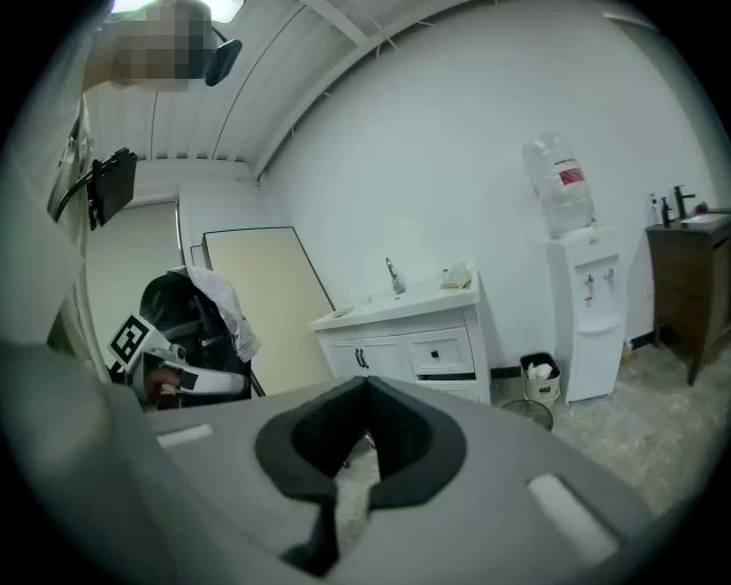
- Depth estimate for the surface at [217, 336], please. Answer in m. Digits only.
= 0.39
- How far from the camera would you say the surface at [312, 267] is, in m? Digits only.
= 1.69
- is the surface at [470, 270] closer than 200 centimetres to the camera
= yes
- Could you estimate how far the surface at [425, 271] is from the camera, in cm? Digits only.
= 107
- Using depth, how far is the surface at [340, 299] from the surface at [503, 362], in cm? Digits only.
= 134
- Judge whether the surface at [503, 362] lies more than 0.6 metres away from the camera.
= yes
